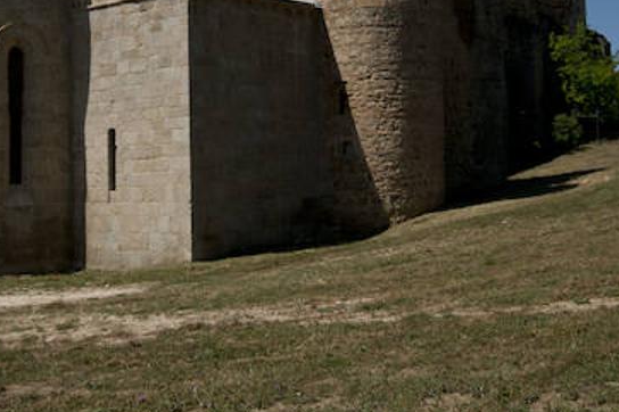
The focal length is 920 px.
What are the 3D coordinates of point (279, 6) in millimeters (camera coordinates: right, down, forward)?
(-640, -4155, 19055)

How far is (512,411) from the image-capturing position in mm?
6630

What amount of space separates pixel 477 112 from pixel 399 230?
619 cm

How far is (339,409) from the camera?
6942 mm

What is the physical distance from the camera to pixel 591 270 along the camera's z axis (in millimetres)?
11629

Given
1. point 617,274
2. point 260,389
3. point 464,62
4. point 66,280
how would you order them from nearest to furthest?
1. point 260,389
2. point 617,274
3. point 66,280
4. point 464,62

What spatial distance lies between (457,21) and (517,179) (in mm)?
4264

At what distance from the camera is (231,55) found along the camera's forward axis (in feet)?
59.2

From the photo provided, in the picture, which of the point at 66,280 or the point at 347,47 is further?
the point at 347,47

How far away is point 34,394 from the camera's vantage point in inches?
306

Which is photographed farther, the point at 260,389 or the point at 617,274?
the point at 617,274

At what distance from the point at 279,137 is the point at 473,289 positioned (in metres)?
8.53

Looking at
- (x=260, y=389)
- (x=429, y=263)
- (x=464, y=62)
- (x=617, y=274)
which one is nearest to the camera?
(x=260, y=389)

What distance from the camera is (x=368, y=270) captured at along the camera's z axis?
1405 cm

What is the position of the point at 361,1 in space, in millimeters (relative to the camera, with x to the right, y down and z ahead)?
(1060, -4323, 19602)

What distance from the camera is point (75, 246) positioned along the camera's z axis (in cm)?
1903

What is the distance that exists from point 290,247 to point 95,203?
163 inches

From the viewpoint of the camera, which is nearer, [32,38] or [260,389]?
[260,389]

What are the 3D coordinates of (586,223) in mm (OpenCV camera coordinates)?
(4133, 239, 14805)

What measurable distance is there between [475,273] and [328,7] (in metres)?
9.20

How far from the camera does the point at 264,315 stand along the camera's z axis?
11107 mm

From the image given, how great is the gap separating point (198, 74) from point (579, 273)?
27.8 ft

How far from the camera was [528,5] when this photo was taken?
28.2m
